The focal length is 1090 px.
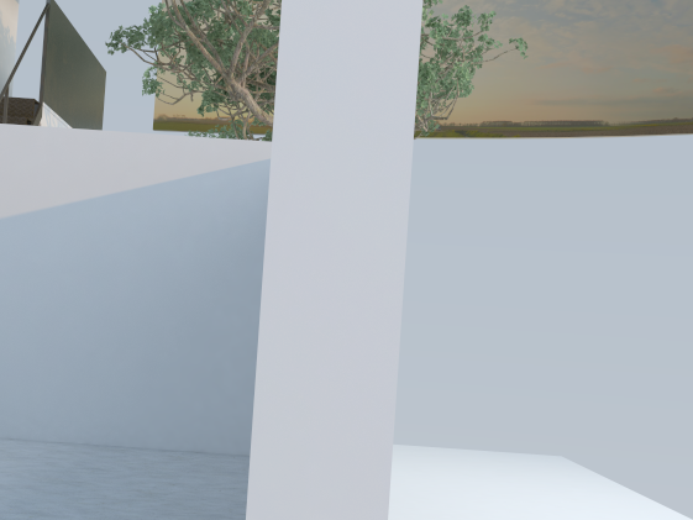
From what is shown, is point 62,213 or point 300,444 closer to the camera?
point 300,444

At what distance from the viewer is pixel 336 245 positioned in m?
3.76

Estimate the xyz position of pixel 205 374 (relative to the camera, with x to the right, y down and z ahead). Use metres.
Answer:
(-1.00, 0.82, 7.70)

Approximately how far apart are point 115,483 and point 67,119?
6.40m

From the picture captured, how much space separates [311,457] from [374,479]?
228 millimetres

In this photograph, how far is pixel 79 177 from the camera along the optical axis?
7.73 metres

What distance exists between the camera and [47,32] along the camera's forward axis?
410 inches

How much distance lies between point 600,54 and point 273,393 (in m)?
17.8

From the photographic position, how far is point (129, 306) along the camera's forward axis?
770cm

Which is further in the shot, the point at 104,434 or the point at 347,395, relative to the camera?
the point at 104,434

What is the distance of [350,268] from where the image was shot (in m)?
3.76

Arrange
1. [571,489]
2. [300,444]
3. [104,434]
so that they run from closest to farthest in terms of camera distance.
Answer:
[300,444]
[104,434]
[571,489]

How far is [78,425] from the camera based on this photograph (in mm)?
7630

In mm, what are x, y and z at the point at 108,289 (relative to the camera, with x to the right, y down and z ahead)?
(-1703, 212, 7698)

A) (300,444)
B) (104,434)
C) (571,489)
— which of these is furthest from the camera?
(571,489)

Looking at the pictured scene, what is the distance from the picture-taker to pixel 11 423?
25.0ft

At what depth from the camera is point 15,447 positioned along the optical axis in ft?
23.4

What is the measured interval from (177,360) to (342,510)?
4.16 meters

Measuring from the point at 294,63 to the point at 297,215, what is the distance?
525mm

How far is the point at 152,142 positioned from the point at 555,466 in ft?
30.8

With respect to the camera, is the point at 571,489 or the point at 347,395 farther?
the point at 571,489

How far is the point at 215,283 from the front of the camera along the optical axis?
25.4ft

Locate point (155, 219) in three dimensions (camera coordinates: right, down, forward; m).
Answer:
(-1.37, -0.29, 7.75)
